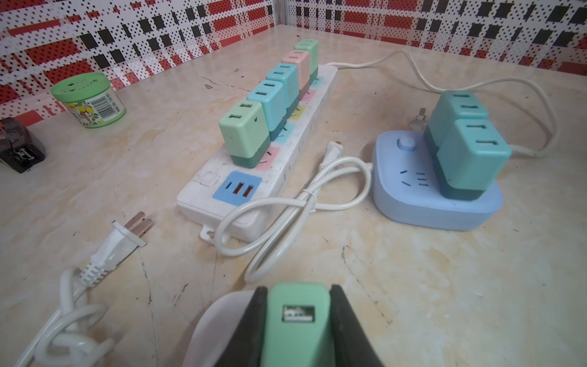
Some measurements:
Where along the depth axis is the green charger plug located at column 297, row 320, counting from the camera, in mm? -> 73
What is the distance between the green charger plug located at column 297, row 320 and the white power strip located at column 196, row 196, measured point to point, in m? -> 0.144
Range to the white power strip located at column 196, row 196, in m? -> 0.181
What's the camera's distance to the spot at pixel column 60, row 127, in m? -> 0.324
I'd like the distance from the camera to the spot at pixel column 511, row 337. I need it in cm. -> 13.4
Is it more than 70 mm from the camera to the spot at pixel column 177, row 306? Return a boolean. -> true
